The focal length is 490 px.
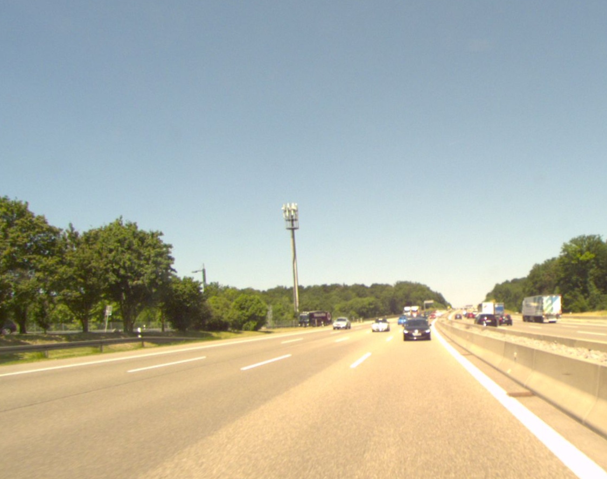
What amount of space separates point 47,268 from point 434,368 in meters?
34.6

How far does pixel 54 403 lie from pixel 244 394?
3.90 meters

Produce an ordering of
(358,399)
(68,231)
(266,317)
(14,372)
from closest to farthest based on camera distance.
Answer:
(358,399) → (14,372) → (68,231) → (266,317)

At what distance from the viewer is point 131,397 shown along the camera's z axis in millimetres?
11717

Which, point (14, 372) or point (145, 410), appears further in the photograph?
point (14, 372)

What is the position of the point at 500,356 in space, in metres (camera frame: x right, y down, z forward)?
(5.55, 3.22, 12.68)

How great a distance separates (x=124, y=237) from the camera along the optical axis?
173 feet

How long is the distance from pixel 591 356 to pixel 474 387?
3.13m

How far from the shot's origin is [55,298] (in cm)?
3695

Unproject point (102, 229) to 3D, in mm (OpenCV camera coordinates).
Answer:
(-15077, -275, 43946)

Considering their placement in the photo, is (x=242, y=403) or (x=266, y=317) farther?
(x=266, y=317)

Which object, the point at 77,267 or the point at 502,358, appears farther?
the point at 77,267

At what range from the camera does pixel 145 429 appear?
815cm

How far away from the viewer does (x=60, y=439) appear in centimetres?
770

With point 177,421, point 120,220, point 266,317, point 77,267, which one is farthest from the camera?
point 266,317

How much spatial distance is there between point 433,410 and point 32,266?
36.5 m

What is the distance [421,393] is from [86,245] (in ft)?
130

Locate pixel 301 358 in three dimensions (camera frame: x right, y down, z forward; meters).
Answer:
(0.09, 5.00, 20.42)

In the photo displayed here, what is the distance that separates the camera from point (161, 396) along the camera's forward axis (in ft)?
37.8

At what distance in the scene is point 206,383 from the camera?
13.6 metres

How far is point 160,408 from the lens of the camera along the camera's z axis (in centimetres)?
998

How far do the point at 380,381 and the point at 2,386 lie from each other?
10528mm

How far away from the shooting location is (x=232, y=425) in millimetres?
7878
